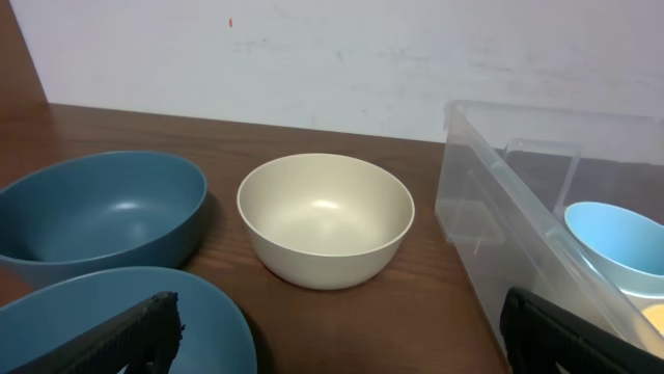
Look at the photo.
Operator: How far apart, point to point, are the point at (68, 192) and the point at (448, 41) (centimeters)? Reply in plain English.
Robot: The actual distance between the point at (68, 192) and the point at (448, 41) is close to 53.2 cm.
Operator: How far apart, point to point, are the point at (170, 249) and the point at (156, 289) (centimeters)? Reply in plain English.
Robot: The actual distance between the point at (170, 249) and the point at (156, 289) is close to 5.0 cm.
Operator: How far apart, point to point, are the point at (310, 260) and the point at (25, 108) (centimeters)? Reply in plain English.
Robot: The actual distance between the point at (310, 260) and the point at (25, 108) is close to 64.1 cm.
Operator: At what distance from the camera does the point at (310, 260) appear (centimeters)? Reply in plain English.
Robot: The point at (310, 260) sits 25.8 cm from the camera.
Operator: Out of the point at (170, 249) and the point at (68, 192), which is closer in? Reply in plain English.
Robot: Of the point at (68, 192) and the point at (170, 249), the one nearer the lens is the point at (170, 249).
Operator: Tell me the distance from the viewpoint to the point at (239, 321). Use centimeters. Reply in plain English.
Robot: The depth of the point at (239, 321) is 19.0 cm.
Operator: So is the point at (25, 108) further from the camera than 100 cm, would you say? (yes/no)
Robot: No
